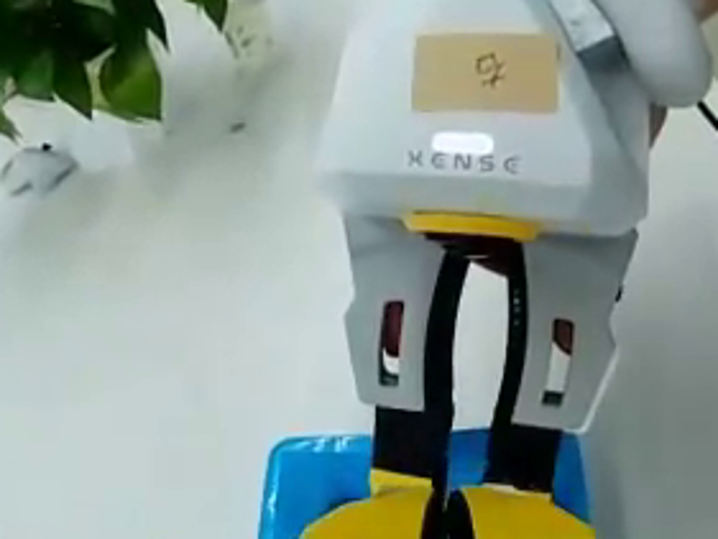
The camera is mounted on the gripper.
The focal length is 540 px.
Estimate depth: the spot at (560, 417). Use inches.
5.9 inches
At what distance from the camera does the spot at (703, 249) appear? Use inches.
11.3 inches
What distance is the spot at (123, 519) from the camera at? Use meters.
0.257 meters
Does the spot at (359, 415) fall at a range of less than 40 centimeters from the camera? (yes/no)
Yes
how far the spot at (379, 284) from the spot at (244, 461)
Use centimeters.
15.9 centimeters
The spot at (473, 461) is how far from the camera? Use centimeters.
20.2 centimeters
